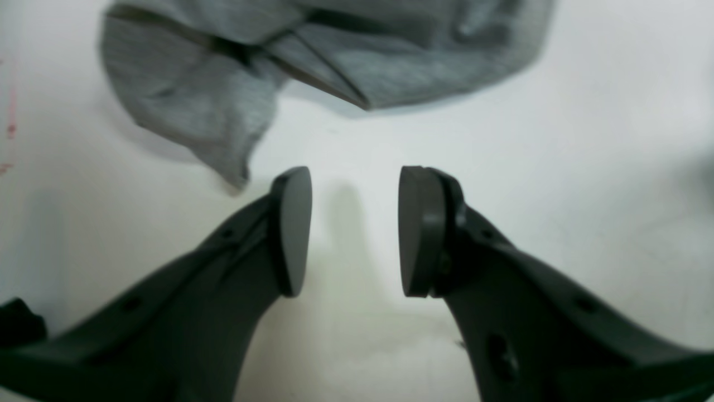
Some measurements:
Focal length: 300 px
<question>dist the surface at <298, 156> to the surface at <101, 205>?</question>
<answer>156 millimeters</answer>
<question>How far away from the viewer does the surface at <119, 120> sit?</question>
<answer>239 millimeters</answer>
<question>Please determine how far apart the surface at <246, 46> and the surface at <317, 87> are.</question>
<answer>53 millimeters</answer>
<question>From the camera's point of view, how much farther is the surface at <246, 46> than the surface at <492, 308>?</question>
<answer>128 millimeters</answer>
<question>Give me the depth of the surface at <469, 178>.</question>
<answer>187 millimeters</answer>
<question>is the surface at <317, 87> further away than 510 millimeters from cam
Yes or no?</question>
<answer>no</answer>
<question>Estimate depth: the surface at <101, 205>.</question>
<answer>225 millimeters</answer>
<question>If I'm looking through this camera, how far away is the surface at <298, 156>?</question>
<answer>209 millimeters</answer>
